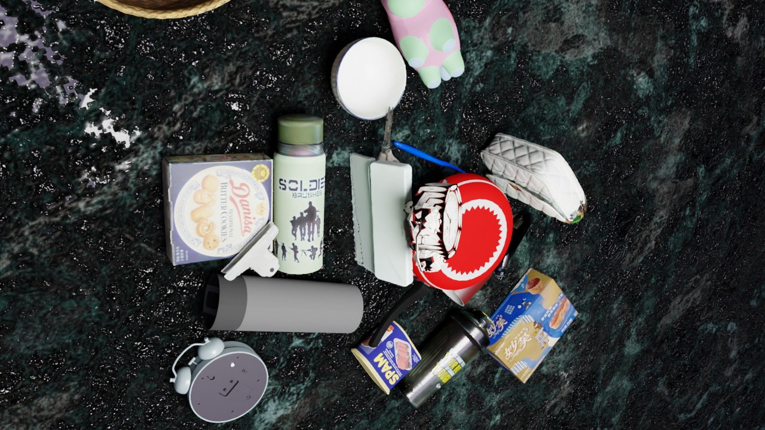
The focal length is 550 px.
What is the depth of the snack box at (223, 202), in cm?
77.2
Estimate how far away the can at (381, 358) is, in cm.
101.9
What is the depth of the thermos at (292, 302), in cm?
85.3
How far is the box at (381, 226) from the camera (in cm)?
86.5
